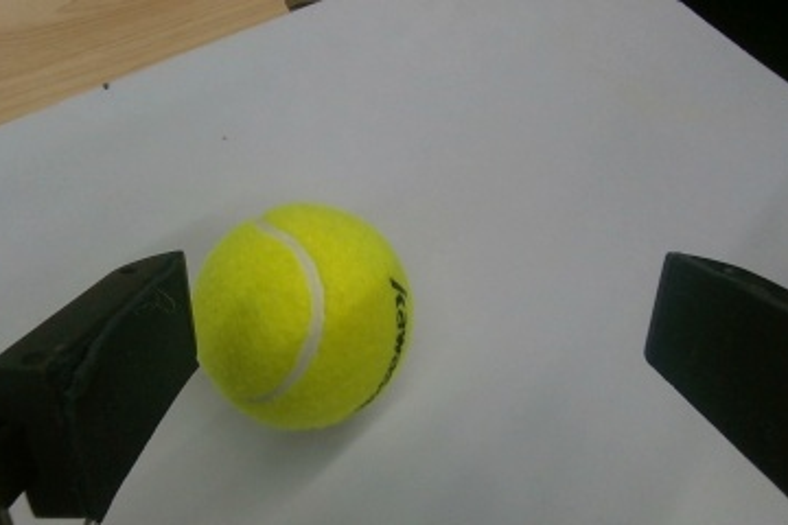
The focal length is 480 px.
[INFO] the tennis ball seen at (x=300, y=294) span across (inches): 2.4
[INFO] the tennis ball seen at (x=300, y=294) depth (from camera) (inches): 4.6
